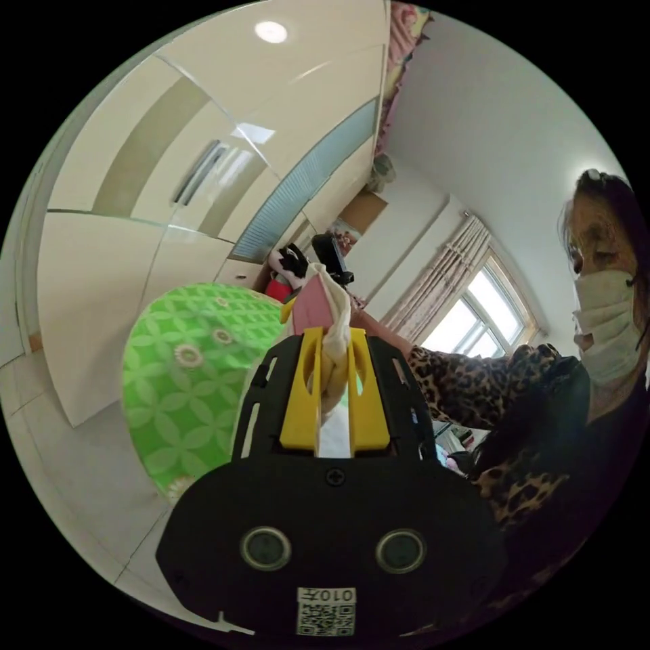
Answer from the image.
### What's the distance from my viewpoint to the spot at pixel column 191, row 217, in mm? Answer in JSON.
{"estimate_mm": 601}

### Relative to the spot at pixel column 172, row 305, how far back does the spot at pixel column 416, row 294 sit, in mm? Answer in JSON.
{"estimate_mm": 1930}

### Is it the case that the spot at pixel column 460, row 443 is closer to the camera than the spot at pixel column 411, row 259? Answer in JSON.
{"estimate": false}

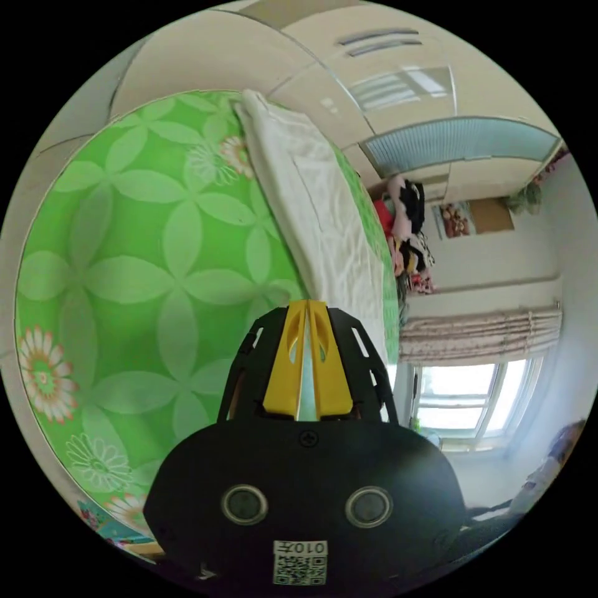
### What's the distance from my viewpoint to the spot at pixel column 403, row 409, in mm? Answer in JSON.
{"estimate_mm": 2354}

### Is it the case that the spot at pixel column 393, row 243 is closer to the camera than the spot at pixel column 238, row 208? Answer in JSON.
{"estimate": false}

